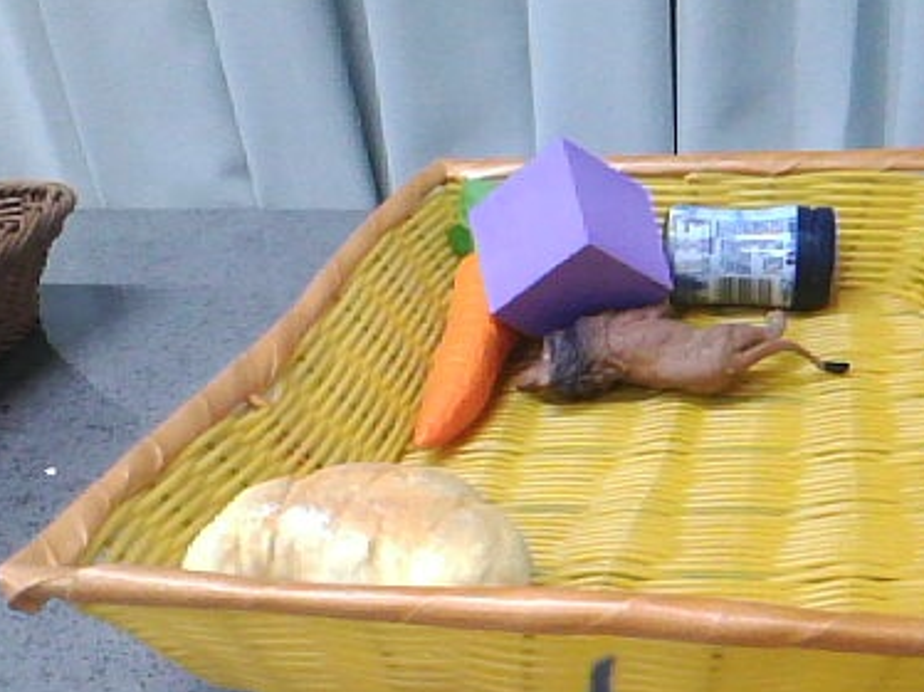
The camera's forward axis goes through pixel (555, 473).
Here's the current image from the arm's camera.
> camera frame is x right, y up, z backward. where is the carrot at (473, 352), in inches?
[-1.4, 2.0, -19.9]
